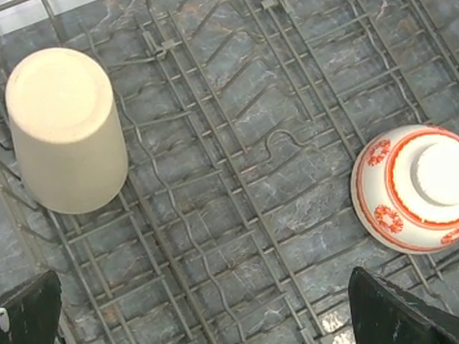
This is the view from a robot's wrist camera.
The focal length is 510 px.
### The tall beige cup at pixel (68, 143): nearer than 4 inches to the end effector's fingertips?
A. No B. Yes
A. No

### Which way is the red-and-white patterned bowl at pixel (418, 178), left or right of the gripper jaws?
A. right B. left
A. right

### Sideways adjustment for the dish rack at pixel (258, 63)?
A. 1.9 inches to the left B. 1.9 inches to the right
B. 1.9 inches to the right

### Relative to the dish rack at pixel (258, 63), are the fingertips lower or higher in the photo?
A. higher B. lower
B. lower

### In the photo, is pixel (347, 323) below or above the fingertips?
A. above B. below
B. below

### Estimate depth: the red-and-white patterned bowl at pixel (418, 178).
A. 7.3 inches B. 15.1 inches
B. 15.1 inches

